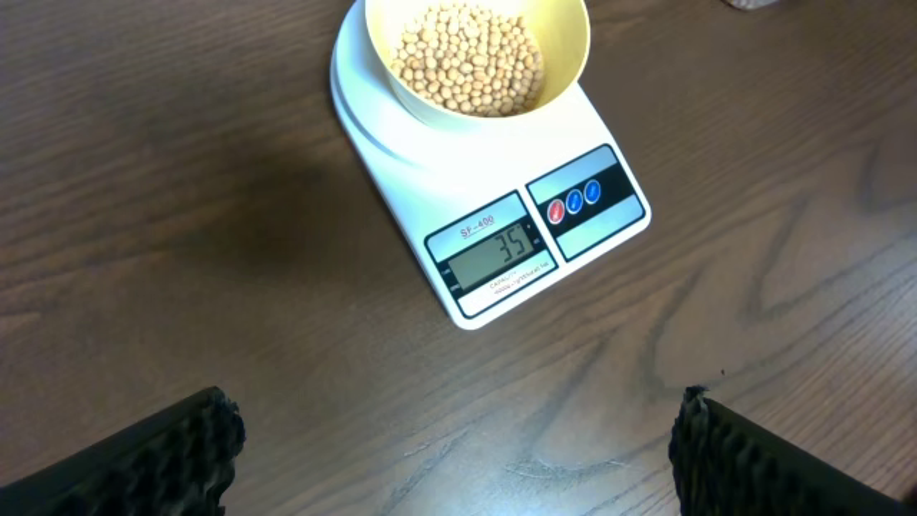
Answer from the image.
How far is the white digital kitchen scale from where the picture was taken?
28.2cm.

